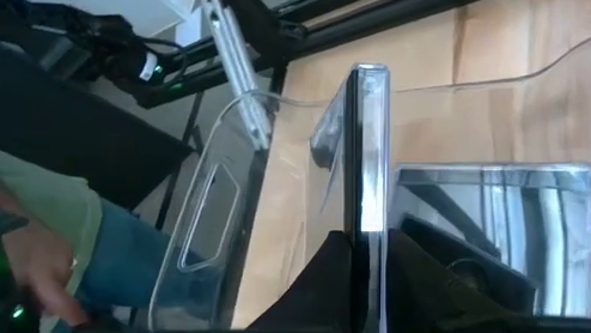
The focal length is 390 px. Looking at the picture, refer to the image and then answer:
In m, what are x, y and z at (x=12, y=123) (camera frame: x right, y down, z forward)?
(-1.018, -0.152, 1.478)

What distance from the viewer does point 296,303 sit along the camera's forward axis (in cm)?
6.4

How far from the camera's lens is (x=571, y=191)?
21.7 centimetres

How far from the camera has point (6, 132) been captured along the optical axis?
1.477 m

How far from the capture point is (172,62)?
1.886ft

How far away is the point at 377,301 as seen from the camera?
0.280 feet

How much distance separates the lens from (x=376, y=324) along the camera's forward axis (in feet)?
0.279

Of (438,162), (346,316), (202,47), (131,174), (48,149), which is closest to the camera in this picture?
(346,316)

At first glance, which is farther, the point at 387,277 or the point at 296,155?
the point at 296,155

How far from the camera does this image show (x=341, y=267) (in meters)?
0.078

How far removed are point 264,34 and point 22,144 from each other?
149.8 centimetres

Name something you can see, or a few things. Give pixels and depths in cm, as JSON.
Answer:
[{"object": "dark jewel case", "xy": [366, 153], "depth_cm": 9.1}]

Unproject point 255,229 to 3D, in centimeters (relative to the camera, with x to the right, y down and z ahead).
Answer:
(-3.7, 6.0, 37.1)

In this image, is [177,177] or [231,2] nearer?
[231,2]

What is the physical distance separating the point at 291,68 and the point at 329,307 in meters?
0.405

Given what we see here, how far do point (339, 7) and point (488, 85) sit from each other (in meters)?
0.207

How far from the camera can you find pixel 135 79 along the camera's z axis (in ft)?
1.826

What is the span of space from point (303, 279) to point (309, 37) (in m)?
0.383
